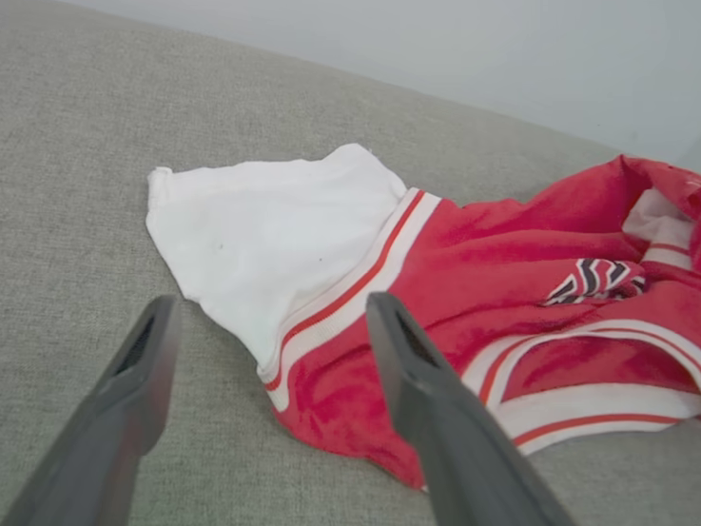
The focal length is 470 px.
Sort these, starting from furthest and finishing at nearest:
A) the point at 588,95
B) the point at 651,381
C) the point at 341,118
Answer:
the point at 588,95 > the point at 341,118 > the point at 651,381

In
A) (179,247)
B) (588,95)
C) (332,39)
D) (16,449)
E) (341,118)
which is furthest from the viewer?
(588,95)

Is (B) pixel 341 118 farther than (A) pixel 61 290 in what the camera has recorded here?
Yes

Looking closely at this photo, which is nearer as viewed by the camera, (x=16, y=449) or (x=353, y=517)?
(x=16, y=449)

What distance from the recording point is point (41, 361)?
15.4 cm

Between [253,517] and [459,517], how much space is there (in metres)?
0.114

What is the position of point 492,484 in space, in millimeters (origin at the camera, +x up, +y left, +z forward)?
(-30, -19, 65)

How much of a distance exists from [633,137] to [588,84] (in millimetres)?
143

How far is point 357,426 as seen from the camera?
0.173 meters

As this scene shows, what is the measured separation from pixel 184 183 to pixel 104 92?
0.309 ft

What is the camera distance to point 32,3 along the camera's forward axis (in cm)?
31.2

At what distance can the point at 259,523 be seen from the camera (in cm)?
15.5

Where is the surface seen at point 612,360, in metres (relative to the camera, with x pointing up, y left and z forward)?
(-0.046, -0.122, 0.237)

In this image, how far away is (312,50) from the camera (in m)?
0.547

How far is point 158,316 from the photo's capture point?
91mm

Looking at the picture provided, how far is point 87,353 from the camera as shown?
0.163 meters

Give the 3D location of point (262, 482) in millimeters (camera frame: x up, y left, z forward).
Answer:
(-79, 31, 162)

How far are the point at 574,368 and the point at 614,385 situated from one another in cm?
2.3

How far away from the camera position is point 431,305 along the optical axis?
0.705ft

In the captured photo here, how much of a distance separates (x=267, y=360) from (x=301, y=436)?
3.0 centimetres

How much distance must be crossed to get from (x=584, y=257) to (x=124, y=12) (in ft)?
1.627

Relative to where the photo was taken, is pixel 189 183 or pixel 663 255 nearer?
pixel 189 183

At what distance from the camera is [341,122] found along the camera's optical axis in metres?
0.327
